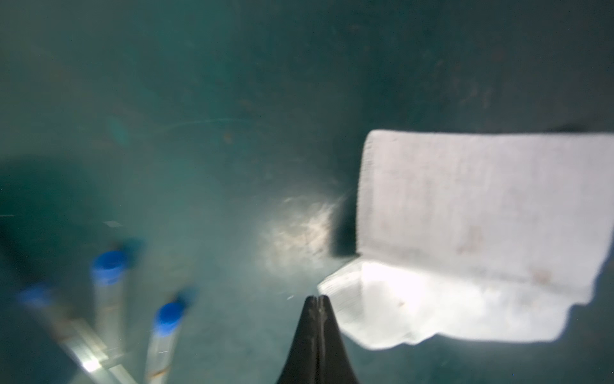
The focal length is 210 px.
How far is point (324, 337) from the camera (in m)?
0.07
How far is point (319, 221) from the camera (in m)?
0.11
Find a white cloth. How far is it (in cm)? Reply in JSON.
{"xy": [484, 219], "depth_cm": 7.8}
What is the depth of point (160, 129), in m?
0.11
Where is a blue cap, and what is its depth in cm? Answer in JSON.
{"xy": [109, 263], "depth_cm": 15.2}
